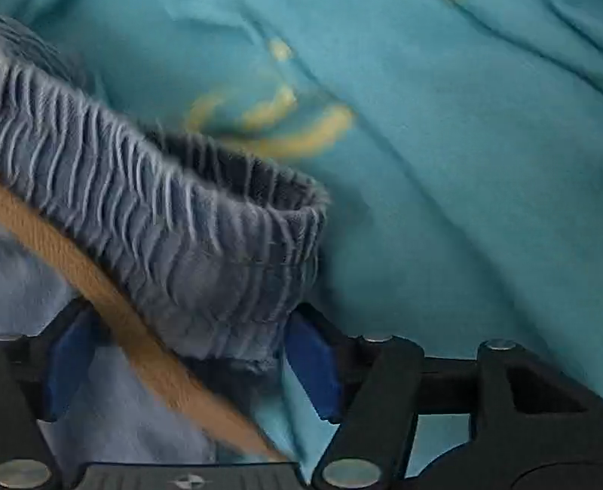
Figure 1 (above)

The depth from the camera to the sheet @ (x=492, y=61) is 13.4 cm.
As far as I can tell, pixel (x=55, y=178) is 12.6 cm from the camera.
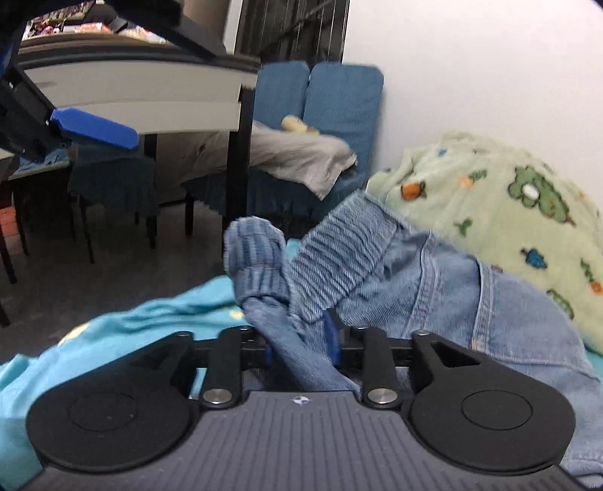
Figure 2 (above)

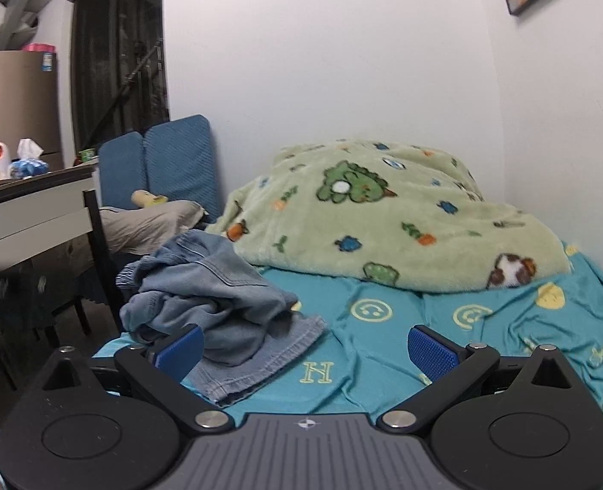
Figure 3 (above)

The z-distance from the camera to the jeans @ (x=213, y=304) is 41.2 cm.
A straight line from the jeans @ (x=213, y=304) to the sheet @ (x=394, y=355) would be 25.1 cm long.
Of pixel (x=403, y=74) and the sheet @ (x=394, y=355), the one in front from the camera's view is the sheet @ (x=394, y=355).
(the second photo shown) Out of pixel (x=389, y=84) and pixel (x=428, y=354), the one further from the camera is pixel (x=389, y=84).
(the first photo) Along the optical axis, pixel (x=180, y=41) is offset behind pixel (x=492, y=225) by 6.0 cm.
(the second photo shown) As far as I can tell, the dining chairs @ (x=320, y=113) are 110.3 cm from the camera.
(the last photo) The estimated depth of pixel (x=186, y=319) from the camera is 39.7 cm.
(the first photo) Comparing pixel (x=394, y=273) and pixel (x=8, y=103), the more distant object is pixel (x=394, y=273).
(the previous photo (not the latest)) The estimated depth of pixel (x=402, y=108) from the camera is 99.8 cm.
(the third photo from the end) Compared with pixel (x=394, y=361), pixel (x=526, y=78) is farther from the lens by 3.7 cm.
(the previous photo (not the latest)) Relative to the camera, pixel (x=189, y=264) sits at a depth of 105.8 cm.
